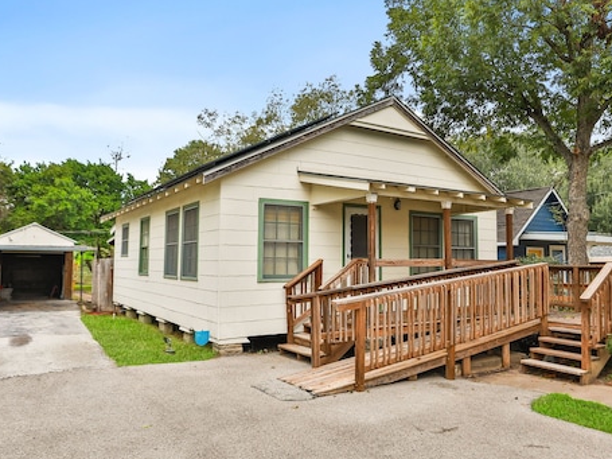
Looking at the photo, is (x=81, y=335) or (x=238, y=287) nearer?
(x=238, y=287)

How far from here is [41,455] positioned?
3.68 metres

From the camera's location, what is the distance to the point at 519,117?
13.6 meters

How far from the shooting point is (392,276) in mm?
9636

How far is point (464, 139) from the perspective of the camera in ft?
52.5

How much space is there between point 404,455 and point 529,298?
448 centimetres

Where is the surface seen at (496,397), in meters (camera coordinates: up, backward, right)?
(-1.94, -5.48, 2.21)

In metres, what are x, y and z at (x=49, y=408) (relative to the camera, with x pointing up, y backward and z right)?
(-1.87, -4.94, -2.69)

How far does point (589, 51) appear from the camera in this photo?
11.0 m

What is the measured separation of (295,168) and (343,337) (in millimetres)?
3212

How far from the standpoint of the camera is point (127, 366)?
23.0 feet

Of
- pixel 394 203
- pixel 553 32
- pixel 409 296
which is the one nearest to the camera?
pixel 409 296

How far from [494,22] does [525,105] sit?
2464 millimetres

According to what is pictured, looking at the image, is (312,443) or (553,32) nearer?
(312,443)

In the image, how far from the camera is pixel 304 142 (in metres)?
8.62

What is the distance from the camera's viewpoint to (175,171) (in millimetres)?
37036

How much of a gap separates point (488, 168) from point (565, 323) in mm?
37188

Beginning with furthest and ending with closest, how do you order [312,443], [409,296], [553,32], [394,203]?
[553,32]
[394,203]
[409,296]
[312,443]

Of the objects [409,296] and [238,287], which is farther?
[238,287]

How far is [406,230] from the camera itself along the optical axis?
32.2ft

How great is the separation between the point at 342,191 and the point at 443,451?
4.90 meters

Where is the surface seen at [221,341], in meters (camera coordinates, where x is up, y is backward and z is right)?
(-1.81, -7.66, -1.37)

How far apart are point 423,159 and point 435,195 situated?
7.98ft
